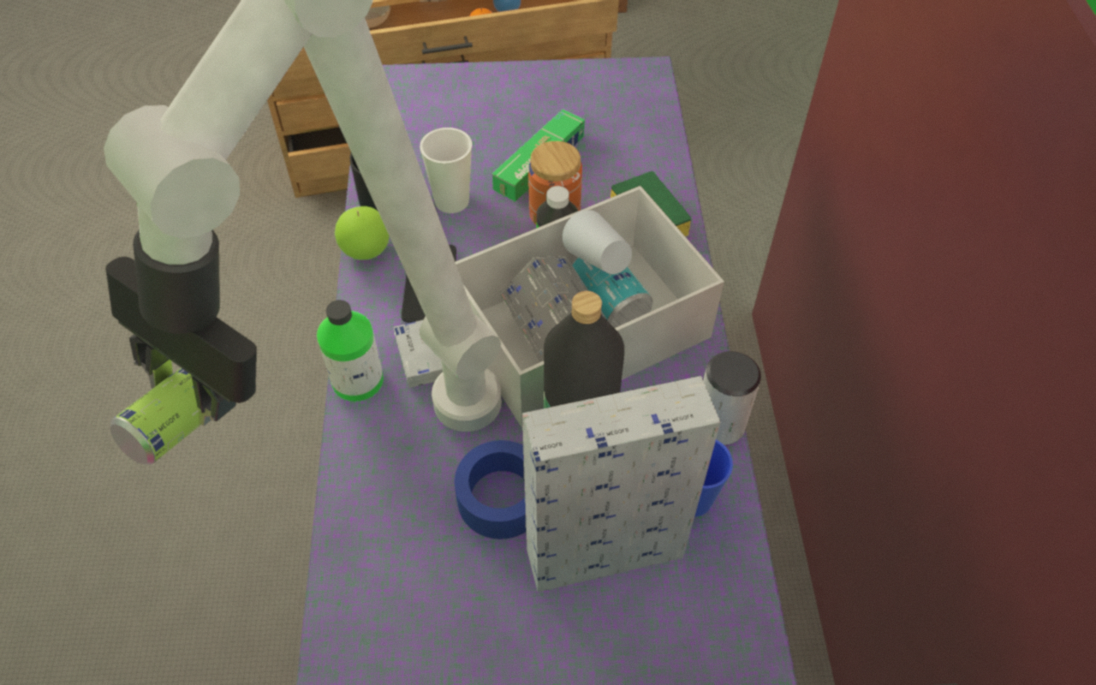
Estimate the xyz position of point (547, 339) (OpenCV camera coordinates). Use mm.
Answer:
(0, -3, 1042)

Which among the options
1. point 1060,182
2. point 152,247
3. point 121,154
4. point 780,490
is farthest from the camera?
point 780,490

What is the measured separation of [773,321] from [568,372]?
123.7cm

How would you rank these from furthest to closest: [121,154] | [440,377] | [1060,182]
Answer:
[440,377], [1060,182], [121,154]

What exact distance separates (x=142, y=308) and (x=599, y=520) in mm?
492

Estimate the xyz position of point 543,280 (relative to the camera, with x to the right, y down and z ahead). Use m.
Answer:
(-0.006, -0.080, 1.248)

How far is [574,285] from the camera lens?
4.186ft

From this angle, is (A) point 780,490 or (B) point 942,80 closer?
(B) point 942,80

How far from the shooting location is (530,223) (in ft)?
4.830

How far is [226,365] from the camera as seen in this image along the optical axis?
2.619 ft

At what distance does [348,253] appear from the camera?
1395 millimetres

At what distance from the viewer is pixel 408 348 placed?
1.298 meters

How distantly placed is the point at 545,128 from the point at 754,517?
71.6 cm

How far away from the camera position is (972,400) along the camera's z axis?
48.17 inches

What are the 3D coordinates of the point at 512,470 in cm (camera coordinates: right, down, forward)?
(-4.5, 16.1, 121.1)

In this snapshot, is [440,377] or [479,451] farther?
[440,377]

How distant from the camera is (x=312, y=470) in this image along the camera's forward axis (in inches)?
82.34

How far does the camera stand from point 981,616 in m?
1.221

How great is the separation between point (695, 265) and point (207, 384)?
684 mm

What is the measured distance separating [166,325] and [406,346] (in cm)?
53.3

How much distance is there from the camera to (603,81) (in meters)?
1.673

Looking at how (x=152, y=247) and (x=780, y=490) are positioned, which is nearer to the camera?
(x=152, y=247)

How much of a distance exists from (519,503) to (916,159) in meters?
0.747
